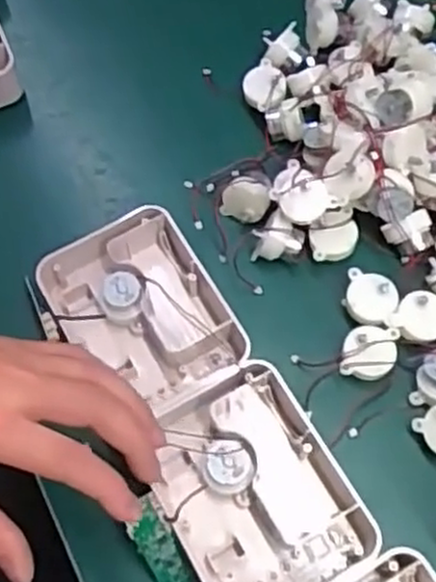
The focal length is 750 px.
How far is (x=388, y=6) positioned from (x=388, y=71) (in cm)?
7.2

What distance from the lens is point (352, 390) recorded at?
1.637 feet

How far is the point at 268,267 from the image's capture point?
0.528 metres

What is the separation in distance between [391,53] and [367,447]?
0.284 meters

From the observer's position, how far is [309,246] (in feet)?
1.678

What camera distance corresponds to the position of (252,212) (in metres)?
0.529

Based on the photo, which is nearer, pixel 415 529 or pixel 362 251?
pixel 415 529

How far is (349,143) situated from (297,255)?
8.4cm

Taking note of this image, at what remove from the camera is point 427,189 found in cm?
50.4

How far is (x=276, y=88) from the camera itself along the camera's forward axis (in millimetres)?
546

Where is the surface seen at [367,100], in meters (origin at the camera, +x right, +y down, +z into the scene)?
(0.103, -0.132, 0.517)

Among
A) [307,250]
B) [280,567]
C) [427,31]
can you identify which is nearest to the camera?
[280,567]

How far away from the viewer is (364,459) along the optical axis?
18.75 inches

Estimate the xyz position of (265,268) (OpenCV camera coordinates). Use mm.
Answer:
(33, -16, 529)

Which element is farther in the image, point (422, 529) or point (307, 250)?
point (307, 250)

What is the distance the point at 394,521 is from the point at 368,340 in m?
0.106

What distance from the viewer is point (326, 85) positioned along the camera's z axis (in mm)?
566

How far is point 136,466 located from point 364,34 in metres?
0.367

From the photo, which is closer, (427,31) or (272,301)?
(272,301)

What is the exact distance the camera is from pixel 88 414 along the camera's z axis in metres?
0.359

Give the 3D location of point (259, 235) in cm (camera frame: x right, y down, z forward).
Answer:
(2.8, -3.8, 51.5)

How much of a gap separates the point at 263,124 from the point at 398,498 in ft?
0.905

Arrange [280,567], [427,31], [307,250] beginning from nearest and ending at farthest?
[280,567] < [307,250] < [427,31]
